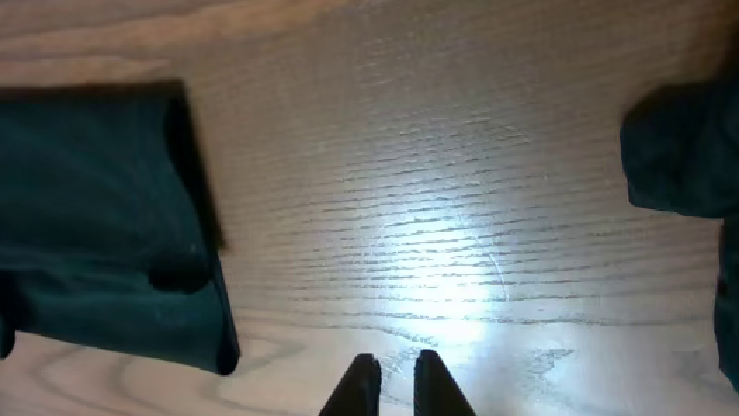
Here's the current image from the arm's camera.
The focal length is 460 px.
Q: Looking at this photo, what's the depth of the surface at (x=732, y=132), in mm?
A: 138mm.
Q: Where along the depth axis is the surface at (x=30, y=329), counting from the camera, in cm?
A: It's roughly 37.5cm from the lens.
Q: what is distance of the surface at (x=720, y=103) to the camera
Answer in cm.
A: 14.0cm from the camera.
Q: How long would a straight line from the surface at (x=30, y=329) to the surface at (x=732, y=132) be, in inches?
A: Looks like 18.5in.
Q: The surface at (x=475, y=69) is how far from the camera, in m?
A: The surface at (x=475, y=69) sits about 0.195m away.
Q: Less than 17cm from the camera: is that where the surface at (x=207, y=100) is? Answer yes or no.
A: no
